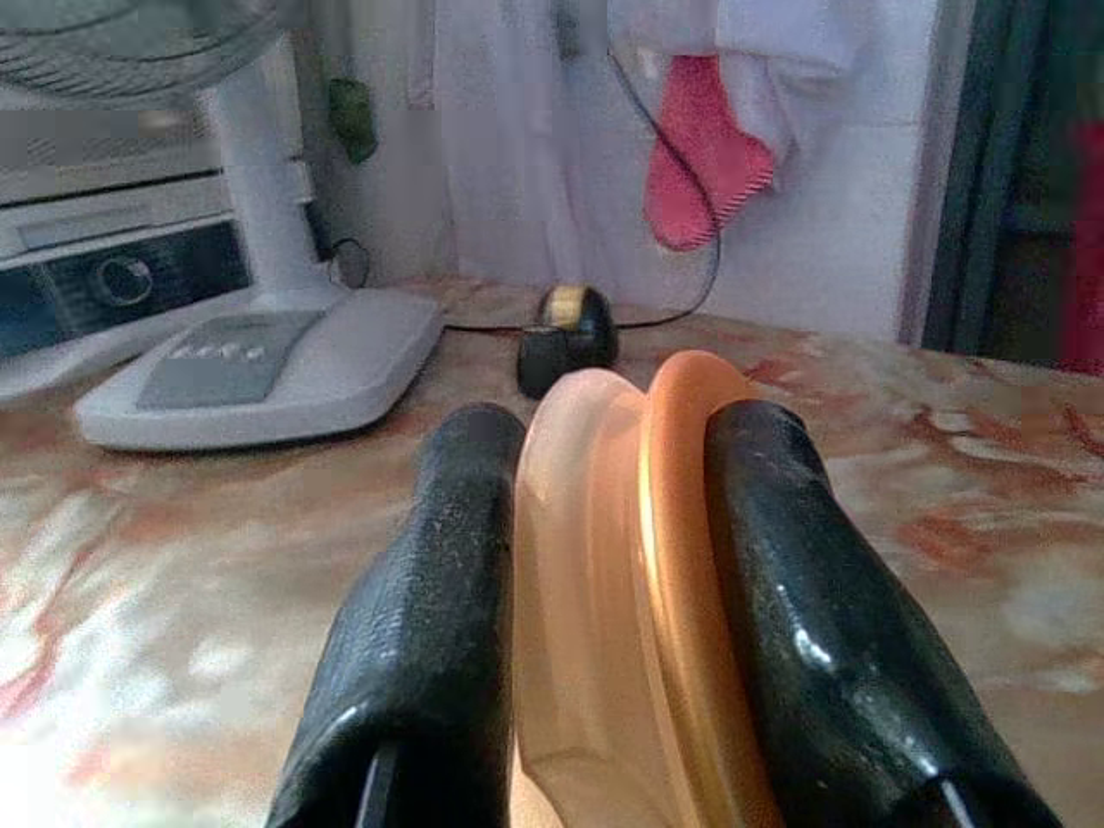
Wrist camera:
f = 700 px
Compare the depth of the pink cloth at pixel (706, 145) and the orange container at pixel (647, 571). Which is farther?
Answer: the pink cloth
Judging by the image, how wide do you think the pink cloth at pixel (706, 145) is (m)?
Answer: 0.112 m
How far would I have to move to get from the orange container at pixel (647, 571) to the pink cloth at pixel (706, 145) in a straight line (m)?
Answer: 0.615 m
